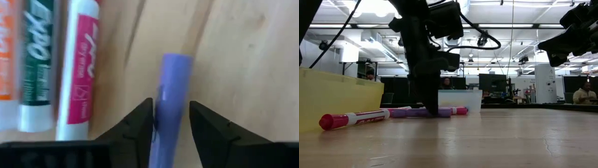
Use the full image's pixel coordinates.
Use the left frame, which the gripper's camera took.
In end-effector coordinates, the vertical delta from the gripper's pointing axis to the purple marker located at (173, 82) is 21 mm up.
